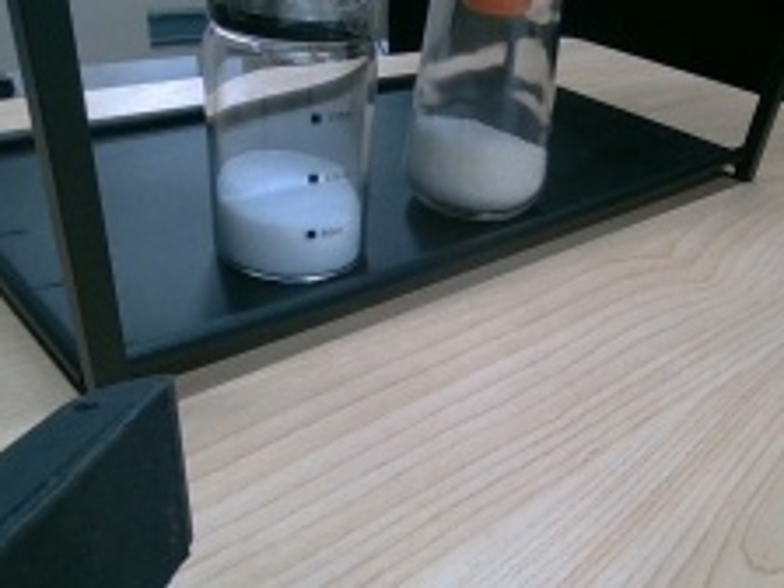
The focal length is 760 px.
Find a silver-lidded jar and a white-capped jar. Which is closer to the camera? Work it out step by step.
Silver-lidded jar: at (288, 110), depth: about 30.0 cm
White-capped jar: at (495, 78), depth: about 37.4 cm
Comparison: 30.0 < 37.4
Answer: silver-lidded jar
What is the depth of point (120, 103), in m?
0.54
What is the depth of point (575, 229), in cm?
45.0
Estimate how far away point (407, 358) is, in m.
0.33
